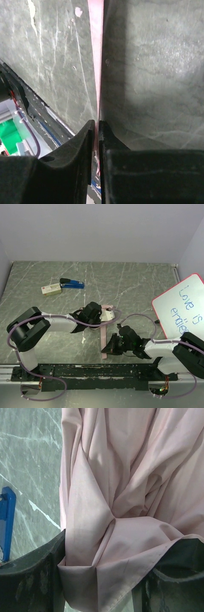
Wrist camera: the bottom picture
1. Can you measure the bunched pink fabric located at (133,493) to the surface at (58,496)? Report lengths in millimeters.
approx 119mm
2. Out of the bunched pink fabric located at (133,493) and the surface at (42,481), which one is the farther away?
The surface at (42,481), by depth.
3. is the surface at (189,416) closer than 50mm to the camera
no
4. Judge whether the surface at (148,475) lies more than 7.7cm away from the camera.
yes
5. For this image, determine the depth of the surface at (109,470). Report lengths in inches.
About 4.9in.
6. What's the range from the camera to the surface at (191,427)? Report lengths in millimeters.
Close to 111mm.
